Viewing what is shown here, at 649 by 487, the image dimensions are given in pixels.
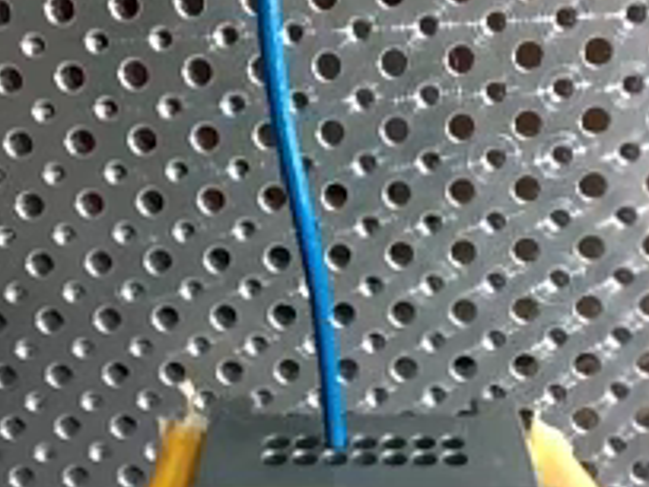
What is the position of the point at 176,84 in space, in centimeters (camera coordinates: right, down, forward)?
(-4.6, -4.9, 30.2)

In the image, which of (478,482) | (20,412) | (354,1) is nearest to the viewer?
(478,482)

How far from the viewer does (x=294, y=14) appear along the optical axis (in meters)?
0.293

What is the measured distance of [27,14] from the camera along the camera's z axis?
0.988ft

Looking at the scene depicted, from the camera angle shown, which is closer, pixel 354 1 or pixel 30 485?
pixel 354 1

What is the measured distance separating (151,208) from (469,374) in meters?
0.120

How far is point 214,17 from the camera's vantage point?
29.6 centimetres

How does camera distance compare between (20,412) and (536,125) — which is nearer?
(536,125)

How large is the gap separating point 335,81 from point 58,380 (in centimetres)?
14.3

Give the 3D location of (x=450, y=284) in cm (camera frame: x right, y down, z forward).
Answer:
(4.1, 1.3, 31.0)

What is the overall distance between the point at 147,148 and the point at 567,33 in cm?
13.6

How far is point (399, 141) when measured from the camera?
0.987ft

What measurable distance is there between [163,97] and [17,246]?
7.2cm

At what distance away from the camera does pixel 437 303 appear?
0.312 metres

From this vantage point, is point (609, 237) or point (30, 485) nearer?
point (609, 237)

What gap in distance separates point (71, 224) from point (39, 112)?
0.036m

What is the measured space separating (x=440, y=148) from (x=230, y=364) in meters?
0.104

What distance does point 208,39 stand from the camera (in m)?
0.298

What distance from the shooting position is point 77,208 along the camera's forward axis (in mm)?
317

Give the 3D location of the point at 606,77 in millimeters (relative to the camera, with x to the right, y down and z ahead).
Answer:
(84, -49, 288)

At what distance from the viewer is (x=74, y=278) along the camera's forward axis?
12.71 inches

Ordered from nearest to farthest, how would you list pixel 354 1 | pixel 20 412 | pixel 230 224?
pixel 354 1 → pixel 230 224 → pixel 20 412

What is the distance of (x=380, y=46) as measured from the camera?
0.960ft
